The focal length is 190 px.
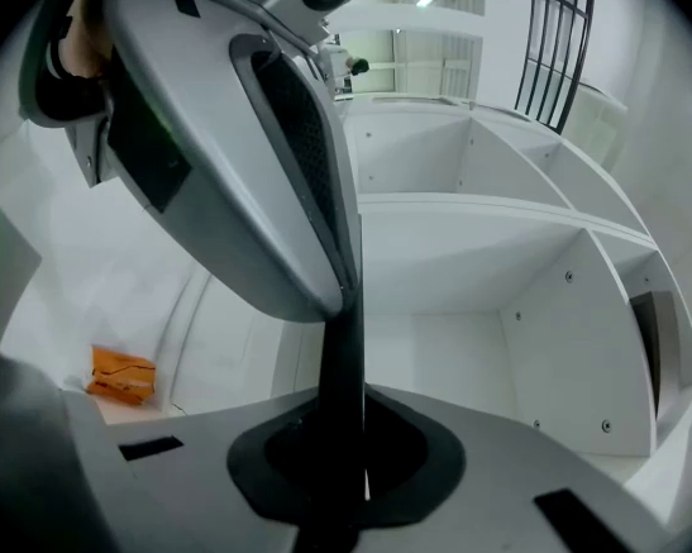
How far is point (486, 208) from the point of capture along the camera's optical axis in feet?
0.54

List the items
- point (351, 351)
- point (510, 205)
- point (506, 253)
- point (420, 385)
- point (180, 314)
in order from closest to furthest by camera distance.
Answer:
point (351, 351), point (510, 205), point (506, 253), point (420, 385), point (180, 314)

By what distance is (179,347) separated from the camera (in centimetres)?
40.1

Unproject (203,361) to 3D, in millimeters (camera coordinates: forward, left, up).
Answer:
(381, 351, -205)

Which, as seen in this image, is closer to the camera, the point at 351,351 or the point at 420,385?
the point at 351,351

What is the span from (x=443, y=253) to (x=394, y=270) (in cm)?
6.9

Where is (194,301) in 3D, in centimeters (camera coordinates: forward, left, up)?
(47.2, 44.4, -7.1)

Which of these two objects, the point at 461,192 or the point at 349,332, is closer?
the point at 349,332

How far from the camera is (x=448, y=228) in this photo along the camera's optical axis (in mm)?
187

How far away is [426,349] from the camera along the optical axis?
1.088ft

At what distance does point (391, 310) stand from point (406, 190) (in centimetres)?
42.2

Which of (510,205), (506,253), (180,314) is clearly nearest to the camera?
(510,205)

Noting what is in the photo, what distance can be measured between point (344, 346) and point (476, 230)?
0.650ft

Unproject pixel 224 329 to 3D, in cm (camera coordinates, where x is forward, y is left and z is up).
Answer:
(42.2, 30.4, -13.1)

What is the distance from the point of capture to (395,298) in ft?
1.06

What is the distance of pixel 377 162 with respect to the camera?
0.51 m

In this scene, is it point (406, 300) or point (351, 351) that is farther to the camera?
point (406, 300)

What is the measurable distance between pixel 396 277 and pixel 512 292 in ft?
0.74

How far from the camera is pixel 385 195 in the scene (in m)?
0.18

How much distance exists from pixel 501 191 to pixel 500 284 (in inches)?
8.56

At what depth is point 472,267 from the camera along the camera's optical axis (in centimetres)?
23.3

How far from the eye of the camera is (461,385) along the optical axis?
0.939ft

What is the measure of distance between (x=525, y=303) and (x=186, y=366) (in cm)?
75.5
